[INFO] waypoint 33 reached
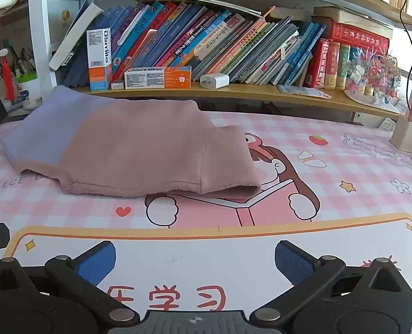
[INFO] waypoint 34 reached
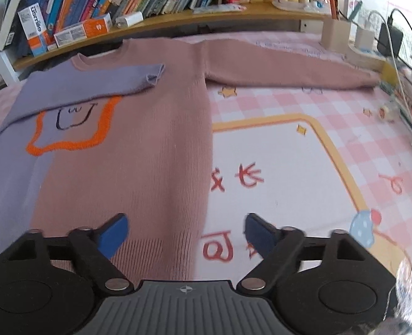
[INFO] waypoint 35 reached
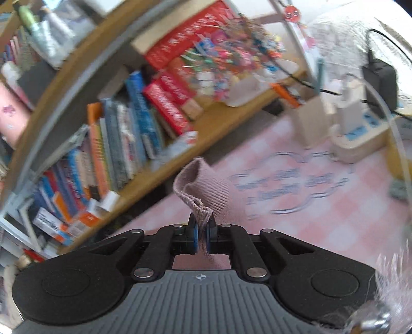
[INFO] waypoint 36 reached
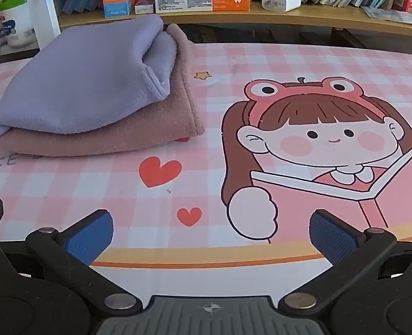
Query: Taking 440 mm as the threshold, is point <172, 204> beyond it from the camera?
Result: No
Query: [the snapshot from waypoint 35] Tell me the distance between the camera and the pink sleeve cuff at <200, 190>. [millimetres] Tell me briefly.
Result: It's roughly 157 mm from the lens.
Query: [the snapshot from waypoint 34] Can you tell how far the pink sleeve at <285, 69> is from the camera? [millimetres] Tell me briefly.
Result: Approximately 320 mm.
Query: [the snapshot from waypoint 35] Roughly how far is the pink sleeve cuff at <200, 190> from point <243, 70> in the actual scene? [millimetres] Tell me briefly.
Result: About 280 mm apart.
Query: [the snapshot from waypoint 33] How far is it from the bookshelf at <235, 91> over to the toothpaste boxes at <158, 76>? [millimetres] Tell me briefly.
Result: I get 169 mm.
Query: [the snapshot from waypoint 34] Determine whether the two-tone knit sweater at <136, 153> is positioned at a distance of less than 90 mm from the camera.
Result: No
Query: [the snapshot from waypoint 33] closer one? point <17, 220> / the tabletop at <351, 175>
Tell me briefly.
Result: That's point <17, 220>.
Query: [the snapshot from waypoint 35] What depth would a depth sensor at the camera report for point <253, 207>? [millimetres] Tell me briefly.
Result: 258 mm.
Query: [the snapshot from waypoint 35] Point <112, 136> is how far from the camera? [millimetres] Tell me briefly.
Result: It's 399 mm away.
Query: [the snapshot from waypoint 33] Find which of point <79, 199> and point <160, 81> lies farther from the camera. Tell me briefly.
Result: Point <160, 81> is further.
